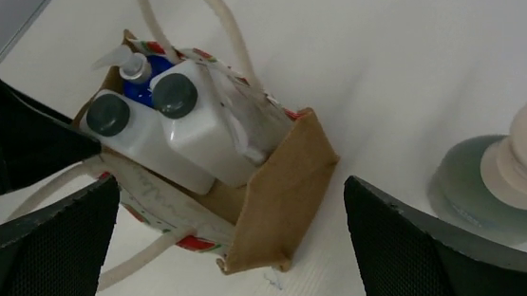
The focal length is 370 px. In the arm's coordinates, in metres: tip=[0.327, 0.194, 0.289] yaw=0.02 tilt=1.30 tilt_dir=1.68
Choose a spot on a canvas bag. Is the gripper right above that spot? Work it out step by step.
Canvas bag: pixel (253, 225)
Where the gripper would land: (309, 250)
Offset right in the picture ~ -0.028 m
Offset up in the picture ~ 0.007 m
Picture right, in the arm's axes = (cos(yaw), sin(yaw)) = (cos(0.02), sin(0.02)) = (1.000, 0.020)
Picture up, in the arm's axes = (-sin(yaw), cos(yaw)) = (-0.020, 1.000)
Move = offset right * picture right + offset up * picture up = -0.028 * (1.000, 0.020) + 0.007 * (-0.020, 1.000) = (-0.028, 0.006) m
Goal = tip + move = (0.327, 0.194) + (-0.028, 0.006) = (0.299, 0.200) m
Length of the move = sqrt((-0.028)**2 + 0.006**2) = 0.029 m
Lined up (within 0.02 m)? 0.029 >= 0.02, so no
